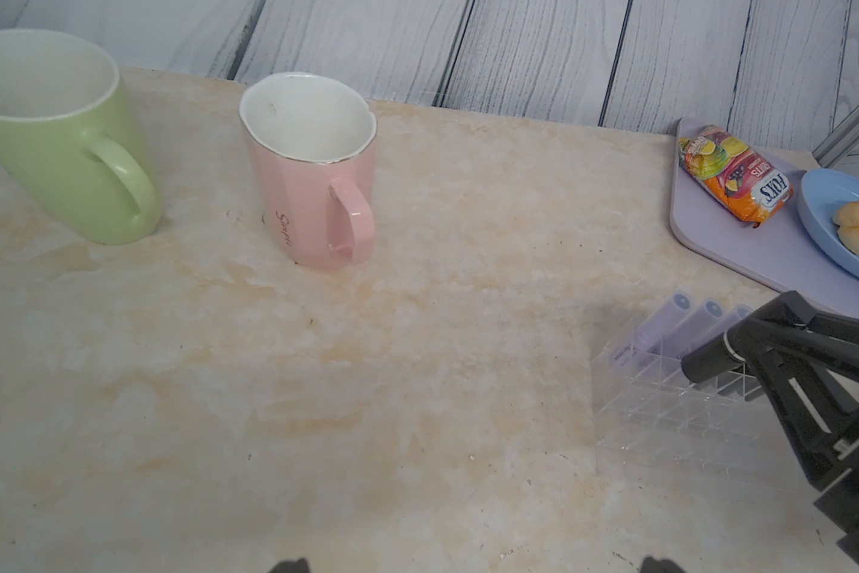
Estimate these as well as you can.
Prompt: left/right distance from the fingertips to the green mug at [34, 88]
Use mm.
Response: Roughly 256 mm left for the green mug at [34, 88].

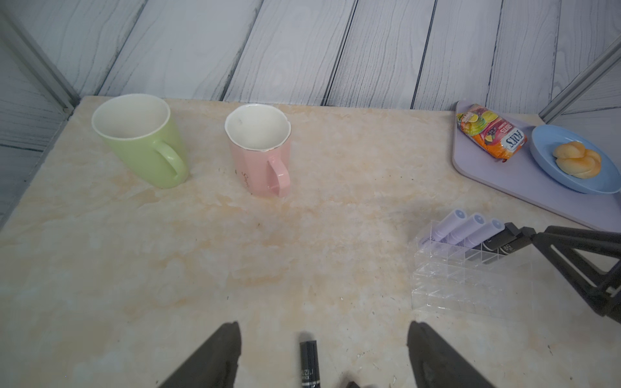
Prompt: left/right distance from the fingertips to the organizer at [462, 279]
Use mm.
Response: Roughly 216 mm right for the organizer at [462, 279].

